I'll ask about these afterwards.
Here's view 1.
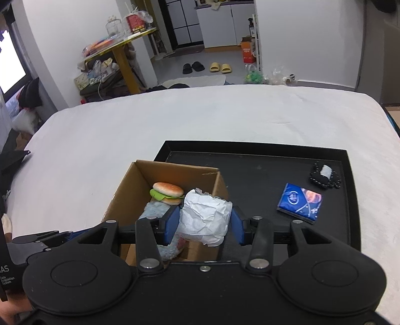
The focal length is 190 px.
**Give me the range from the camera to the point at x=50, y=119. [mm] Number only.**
963

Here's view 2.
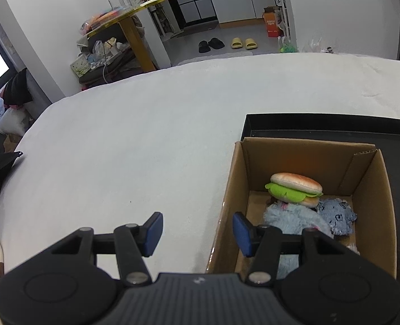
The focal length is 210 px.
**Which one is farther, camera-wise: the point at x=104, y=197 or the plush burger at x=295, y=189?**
point at x=104, y=197

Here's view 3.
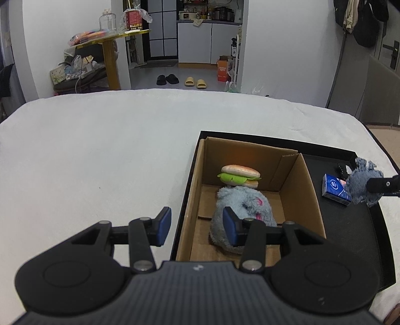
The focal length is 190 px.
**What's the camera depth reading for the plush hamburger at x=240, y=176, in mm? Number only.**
253

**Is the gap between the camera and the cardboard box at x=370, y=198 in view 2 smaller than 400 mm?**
Yes

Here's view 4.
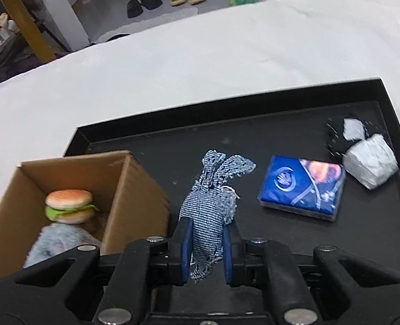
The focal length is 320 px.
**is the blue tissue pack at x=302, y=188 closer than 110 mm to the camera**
No

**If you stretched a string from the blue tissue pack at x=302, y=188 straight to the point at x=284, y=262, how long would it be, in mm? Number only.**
203

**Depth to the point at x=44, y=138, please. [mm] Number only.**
528

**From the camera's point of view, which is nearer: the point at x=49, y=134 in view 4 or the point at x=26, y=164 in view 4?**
point at x=26, y=164 in view 4

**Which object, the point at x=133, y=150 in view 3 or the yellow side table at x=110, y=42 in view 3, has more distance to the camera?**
yellow side table at x=110, y=42 in view 3

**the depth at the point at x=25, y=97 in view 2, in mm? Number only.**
1405

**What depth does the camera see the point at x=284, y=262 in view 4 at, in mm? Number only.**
85

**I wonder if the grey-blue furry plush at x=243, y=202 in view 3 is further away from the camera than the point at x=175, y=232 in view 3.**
No

